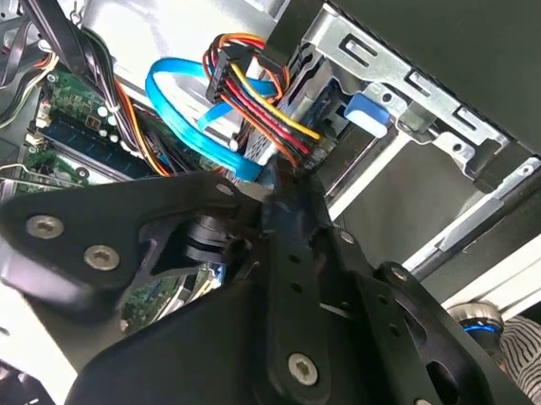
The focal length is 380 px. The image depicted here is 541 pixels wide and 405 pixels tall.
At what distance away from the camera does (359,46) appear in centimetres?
11.8

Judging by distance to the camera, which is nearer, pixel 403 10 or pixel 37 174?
pixel 403 10

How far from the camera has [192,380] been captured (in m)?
0.06

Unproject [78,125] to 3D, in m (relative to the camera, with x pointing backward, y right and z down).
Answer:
(-0.301, -0.157, -0.063)

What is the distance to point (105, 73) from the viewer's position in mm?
222

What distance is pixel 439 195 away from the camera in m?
0.19

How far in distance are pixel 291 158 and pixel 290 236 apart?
5.5cm

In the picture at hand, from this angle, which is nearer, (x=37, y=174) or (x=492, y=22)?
(x=492, y=22)

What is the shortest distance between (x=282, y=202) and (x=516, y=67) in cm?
8.3

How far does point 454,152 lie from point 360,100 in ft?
0.15

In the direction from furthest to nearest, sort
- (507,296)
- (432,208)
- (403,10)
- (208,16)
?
(507,296) > (208,16) > (432,208) > (403,10)

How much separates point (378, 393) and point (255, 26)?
263mm

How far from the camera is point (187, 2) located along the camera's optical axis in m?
0.27

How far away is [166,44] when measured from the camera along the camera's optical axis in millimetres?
284

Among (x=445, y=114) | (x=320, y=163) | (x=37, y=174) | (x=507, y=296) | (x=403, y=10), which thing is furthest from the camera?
(x=507, y=296)

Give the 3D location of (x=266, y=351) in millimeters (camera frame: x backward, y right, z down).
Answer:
(-65, -1, 26)

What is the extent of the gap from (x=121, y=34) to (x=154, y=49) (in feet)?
0.09

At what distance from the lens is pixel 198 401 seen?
0.06 metres

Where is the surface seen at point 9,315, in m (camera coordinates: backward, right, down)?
(-0.069, -0.049, 0.021)

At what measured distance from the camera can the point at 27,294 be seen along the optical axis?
67 mm

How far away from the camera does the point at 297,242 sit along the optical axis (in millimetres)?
103

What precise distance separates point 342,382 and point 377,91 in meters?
0.10

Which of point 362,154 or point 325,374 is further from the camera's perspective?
point 362,154
